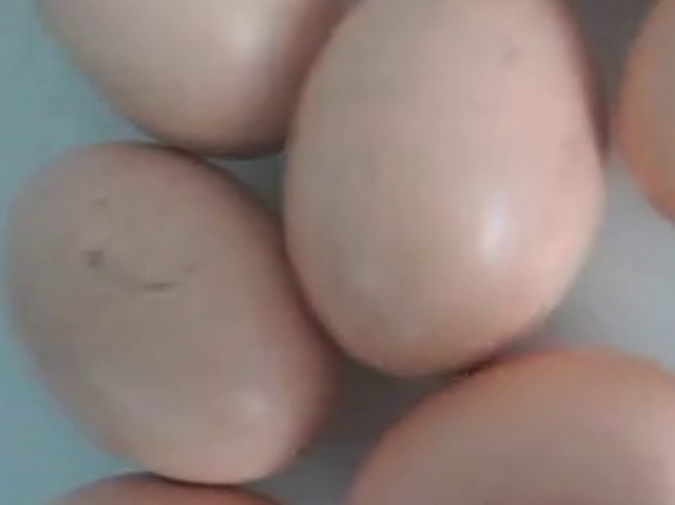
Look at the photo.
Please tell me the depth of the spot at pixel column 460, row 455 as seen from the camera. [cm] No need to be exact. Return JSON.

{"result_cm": 15}

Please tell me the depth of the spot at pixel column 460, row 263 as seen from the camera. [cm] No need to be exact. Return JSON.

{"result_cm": 15}

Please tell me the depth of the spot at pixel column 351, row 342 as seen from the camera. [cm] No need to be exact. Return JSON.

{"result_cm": 16}

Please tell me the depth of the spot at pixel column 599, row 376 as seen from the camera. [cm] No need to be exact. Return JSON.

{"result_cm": 14}

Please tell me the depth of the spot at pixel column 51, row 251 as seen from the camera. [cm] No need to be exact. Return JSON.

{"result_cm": 17}

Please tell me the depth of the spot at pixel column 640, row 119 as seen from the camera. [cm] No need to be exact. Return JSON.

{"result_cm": 14}

